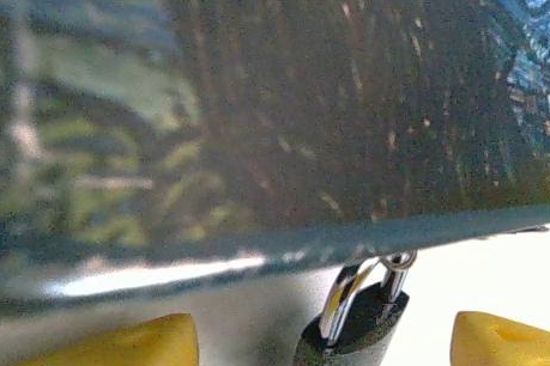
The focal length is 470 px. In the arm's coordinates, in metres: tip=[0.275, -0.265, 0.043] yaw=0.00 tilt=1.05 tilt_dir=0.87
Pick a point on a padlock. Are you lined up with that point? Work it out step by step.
Padlock: at (345, 360)
Spot straight below the gripper: (231, 331)
Error right in the picture ≈ 0.011 m
Error up in the picture ≈ -0.006 m
Picture right, in the arm's axes = (cos(yaw), sin(yaw)) = (cos(0.00), sin(0.00)) = (1.000, 0.000)
Picture up, in the arm's axes = (-sin(yaw), cos(yaw)) = (0.000, 1.000)
Move = error right × picture right + error up × picture up = 0.011 × (1.000, 0.000) + (-0.006) × (0.000, 1.000) = (0.011, -0.006) m
Goal = tip + move = (0.275, -0.265) + (0.011, -0.006) = (0.286, -0.271) m
Distance to move = √(0.011² + (-0.006)²) = 0.013 m
Lined up (within 0.02 m)? 0.013 < 0.02, so yes
